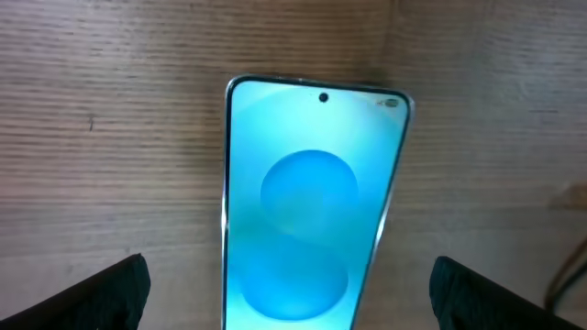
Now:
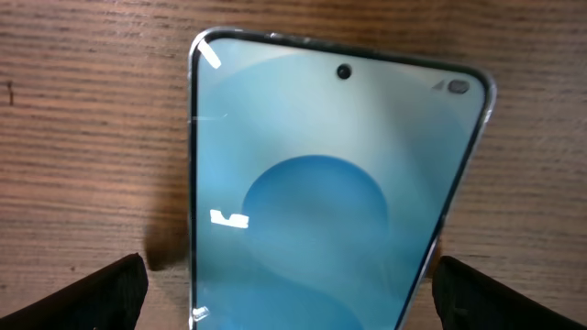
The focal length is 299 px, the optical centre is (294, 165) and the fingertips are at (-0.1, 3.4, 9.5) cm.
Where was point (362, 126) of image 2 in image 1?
[336, 130]
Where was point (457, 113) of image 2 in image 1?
[392, 119]
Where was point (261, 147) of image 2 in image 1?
[272, 148]
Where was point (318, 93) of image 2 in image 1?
[308, 112]
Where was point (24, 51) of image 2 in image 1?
[103, 93]
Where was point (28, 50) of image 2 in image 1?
[106, 92]
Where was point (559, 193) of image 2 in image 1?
[461, 164]
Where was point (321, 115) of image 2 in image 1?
[311, 125]
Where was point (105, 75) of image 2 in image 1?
[161, 106]
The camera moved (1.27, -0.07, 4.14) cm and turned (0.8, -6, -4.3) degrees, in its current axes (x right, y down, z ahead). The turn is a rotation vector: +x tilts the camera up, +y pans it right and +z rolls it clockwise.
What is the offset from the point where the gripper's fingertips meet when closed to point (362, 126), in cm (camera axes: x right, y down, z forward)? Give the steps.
Match in image 1: (336, 130)
Lens distortion: small
Without the rotation = (336, 130) rotated by (-0.8, 6, 4.3) degrees = (371, 138)
Shift in y = 138 - 126 = 12 px
Pixels from centre = 138 - 165 = -27 px
Depth = (focal length * move down - pixels from centre * move ahead) / shift = (299 * (-0.07) - (-27) * 4.14) / 12 = (-20.93 - (-111.78)) / 12 = 90.85 / 12 = 7.6 cm
Right of the camera = (x - centre x) * depth / focal length = (362 - 294) * 7.6 / 299 = 1.7 cm
Down from the camera = (y - centre y) * depth / focal length = (126 - 165) * 7.6 / 299 = -1.0 cm
Offset = (right, down, depth) - fingertips = (1.7, -1.0, 7.6) - (-0.1, 3.4, 9.5) = (1.8, -4.4, -1.9) cm
Between the fingers? no
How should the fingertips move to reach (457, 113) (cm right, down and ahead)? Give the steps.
Match in image 1: (392, 119)
Lens distortion: small
Without the rotation = (392, 119) rotated by (-0.8, 6, 4.3) degrees = (431, 130)
Shift in x = 431 - 457 = -26 px
Pixels from centre = 431 - 294 = 137 px
Depth = (focal length * move right - pixels from centre * move ahead) / shift = (299 * 1.27 - 137 * 4.14) / (-26) = (379.73 - 567.18) / (-26) = -187.45 / (-26) = 7.2 cm
Right of the camera = (x - centre x) * depth / focal length = (457 - 294) * 7.2 / 299 = 3.9 cm
Down from the camera = (y - centre y) * depth / focal length = (113 - 165) * 7.2 / 299 = -1.3 cm
Offset = (right, down, depth) - fingertips = (3.9, -1.3, 7.2) - (-0.1, 3.4, 9.5) = (4.0, -4.7, -2.3) cm
Between the fingers? no
